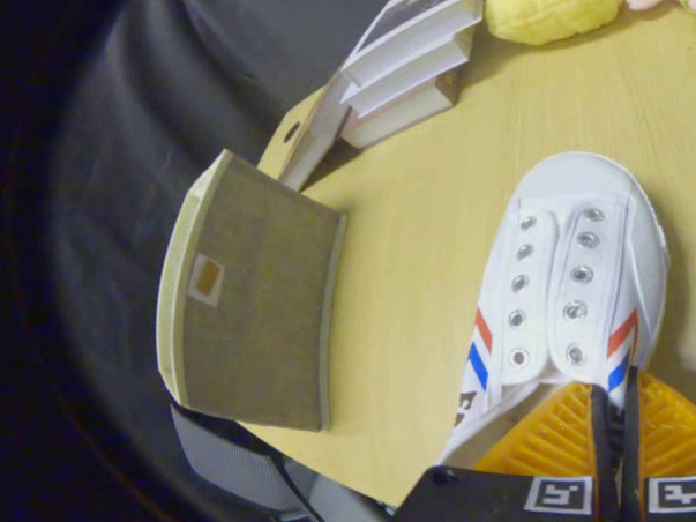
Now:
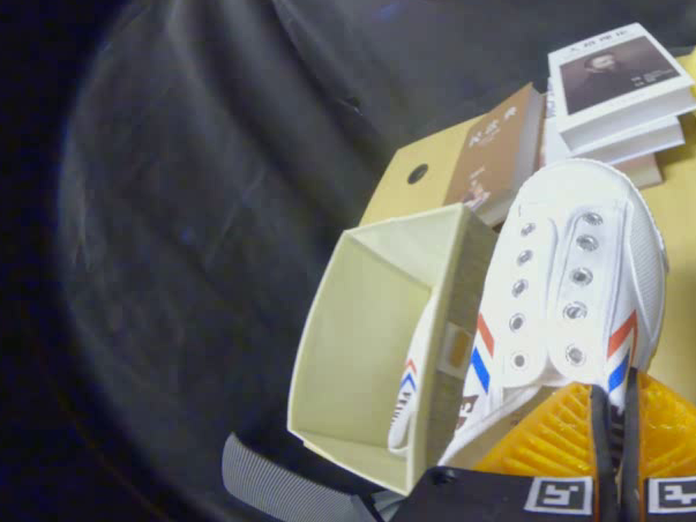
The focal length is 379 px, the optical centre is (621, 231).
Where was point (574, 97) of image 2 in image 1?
[372, 34]
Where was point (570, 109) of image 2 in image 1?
[363, 45]
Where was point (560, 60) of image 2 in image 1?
[391, 4]
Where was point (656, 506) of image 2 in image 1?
on the gripper
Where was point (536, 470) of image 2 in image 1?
on the gripper
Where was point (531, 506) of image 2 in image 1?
on the gripper
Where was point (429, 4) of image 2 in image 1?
out of view
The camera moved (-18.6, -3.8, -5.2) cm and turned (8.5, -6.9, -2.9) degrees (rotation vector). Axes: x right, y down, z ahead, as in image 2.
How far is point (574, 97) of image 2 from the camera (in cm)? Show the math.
In image 1: (372, 34)
Lens distortion: too large to triangulate
Depth ≈ 45.1 cm
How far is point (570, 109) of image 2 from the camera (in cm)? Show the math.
In image 1: (363, 45)
Lens distortion: too large to triangulate
Depth ≈ 43.6 cm
